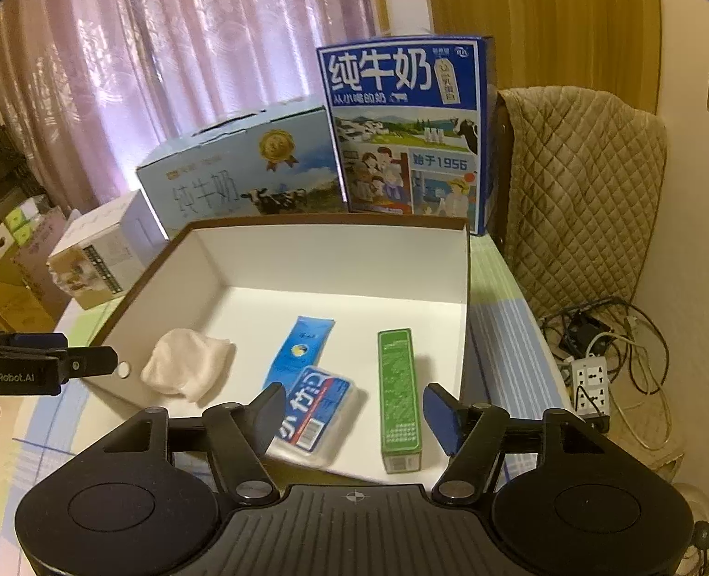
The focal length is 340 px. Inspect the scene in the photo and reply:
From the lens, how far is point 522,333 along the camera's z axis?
13.51 inches

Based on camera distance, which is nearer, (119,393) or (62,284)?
(119,393)

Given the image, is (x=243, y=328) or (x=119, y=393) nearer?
(x=119, y=393)

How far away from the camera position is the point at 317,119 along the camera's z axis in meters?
0.40

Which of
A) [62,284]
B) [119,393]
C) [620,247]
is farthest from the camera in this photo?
[620,247]

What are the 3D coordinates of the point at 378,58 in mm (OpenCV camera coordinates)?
(30, -288, 364)

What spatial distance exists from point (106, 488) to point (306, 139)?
0.44m

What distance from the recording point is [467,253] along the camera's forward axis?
29.1 centimetres

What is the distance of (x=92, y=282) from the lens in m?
0.48

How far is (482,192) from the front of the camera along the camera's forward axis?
0.42 m

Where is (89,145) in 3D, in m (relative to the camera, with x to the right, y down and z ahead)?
(-1.233, -0.690, 1.159)

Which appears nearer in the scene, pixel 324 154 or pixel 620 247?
pixel 324 154

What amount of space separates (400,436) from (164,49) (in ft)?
4.88

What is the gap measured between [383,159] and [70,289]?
0.58 meters

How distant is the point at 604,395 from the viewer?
1.598ft

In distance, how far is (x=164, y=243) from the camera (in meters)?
0.60

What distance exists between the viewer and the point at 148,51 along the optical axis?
0.93 metres

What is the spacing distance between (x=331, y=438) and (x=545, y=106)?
550 millimetres

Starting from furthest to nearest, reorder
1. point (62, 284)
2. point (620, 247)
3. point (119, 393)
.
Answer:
point (620, 247) > point (62, 284) > point (119, 393)

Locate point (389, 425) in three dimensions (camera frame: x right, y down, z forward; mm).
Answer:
(26, 101, 240)

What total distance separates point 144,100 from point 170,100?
0.410 ft

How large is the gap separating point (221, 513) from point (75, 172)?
1.90 metres

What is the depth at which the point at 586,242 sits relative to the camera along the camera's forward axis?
0.58 m
